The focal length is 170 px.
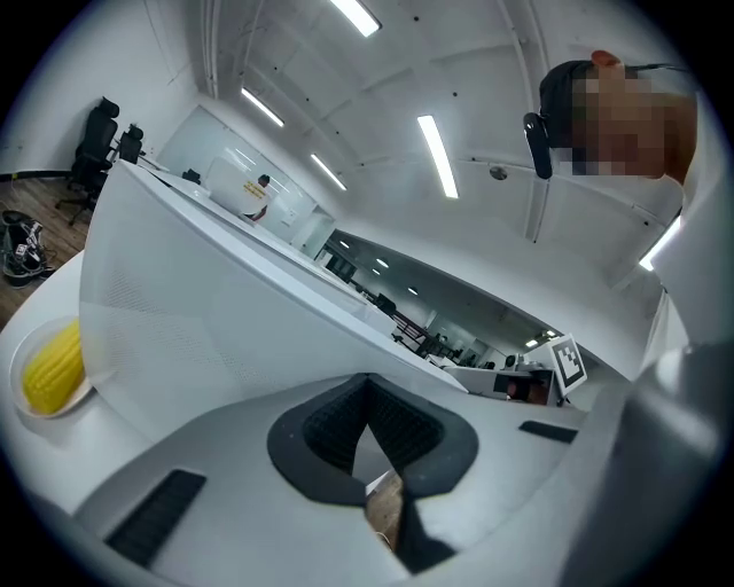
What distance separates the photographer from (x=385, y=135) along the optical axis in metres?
2.901

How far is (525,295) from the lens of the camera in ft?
8.024

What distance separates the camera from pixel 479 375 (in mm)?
163

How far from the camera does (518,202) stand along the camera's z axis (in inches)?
87.86

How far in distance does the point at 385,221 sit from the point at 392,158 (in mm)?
1630

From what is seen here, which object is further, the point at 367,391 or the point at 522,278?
the point at 522,278

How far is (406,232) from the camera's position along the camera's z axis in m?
4.138

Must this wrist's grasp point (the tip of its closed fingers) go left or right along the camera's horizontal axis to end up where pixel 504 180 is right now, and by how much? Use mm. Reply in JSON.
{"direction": "right", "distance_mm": 2268}

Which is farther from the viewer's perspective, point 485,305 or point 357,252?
point 357,252

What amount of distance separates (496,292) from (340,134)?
5.079m

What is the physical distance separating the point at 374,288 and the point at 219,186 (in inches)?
235.03

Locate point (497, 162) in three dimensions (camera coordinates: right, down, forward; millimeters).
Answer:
(2000, -1947, 1901)

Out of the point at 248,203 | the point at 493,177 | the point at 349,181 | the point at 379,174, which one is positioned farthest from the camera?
the point at 349,181

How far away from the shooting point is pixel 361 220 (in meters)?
5.077

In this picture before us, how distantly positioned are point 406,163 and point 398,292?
3830 millimetres

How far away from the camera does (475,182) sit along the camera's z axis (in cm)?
257.3

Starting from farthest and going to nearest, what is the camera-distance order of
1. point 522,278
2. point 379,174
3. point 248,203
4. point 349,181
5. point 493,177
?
point 349,181 → point 379,174 → point 522,278 → point 493,177 → point 248,203

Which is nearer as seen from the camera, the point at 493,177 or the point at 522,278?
the point at 493,177

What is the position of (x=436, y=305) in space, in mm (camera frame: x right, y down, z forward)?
(2213, 497, 5195)

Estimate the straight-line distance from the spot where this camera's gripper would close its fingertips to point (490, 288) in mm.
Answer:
3582

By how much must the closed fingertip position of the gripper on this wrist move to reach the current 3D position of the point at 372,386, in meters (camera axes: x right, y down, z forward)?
(-0.004, 0.007, -0.011)

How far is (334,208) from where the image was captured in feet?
17.940

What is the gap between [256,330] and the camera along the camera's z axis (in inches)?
3.45

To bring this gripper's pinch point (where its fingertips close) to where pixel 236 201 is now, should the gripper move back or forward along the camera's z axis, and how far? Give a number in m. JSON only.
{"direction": "forward", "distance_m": 0.064}

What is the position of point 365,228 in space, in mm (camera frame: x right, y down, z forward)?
(-15, -1793, 4915)

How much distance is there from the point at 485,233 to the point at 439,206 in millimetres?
1278

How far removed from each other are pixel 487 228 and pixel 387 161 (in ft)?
9.205
